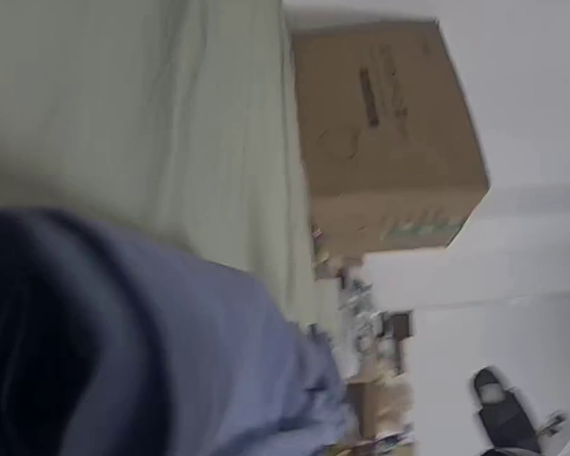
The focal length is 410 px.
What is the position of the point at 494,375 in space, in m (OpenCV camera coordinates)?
(0.218, 0.144, 0.363)

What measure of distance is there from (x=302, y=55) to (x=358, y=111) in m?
0.273

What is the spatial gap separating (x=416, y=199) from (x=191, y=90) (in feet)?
2.982

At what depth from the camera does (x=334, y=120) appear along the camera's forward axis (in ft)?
3.593

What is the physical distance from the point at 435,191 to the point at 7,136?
1.026 m

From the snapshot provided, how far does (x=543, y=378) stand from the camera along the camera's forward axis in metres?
2.873

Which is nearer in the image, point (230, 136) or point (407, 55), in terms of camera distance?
point (230, 136)

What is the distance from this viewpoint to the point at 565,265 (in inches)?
116.88

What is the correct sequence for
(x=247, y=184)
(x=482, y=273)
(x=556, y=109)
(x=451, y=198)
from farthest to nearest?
(x=482, y=273) → (x=556, y=109) → (x=451, y=198) → (x=247, y=184)

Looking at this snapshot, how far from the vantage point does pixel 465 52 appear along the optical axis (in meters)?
1.324

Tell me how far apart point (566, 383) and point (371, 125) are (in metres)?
3.249

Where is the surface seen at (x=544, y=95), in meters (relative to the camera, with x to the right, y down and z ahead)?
(1.136, -0.593, 1.503)

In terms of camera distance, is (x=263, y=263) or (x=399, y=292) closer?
(x=263, y=263)

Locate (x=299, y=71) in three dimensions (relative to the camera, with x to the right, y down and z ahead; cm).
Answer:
(5.1, -47.2, 116.9)

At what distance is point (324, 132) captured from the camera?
1085mm

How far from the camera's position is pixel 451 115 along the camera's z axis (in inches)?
41.59

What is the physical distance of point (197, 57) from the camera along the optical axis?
251mm

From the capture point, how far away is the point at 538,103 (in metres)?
1.550

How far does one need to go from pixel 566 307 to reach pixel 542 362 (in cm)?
53.8

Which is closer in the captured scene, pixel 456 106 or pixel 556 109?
pixel 456 106

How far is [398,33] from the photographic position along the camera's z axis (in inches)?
46.45

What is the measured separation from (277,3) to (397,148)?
485 mm

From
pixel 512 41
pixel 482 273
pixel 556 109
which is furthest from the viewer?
pixel 482 273
